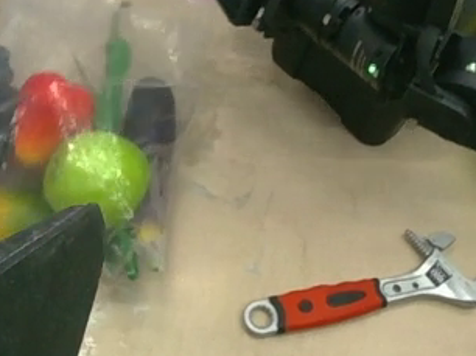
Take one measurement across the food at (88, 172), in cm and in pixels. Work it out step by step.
True size ≈ 7.9 cm
Edge pixels: (50, 160), (146, 191)
Size in pixels = √((146 − 50)² + (191 − 160)²) = 101 px
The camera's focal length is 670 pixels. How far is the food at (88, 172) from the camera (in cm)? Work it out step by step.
Depth = focal length × true size / size in pixels = 670 × 7.9 / 101 = 52.4 cm
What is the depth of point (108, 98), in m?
0.643
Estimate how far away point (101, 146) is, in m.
0.532
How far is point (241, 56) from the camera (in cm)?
77.8
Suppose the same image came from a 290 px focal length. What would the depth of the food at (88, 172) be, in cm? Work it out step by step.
Depth = focal length × true size / size in pixels = 290 × 7.9 / 101 = 22.7 cm
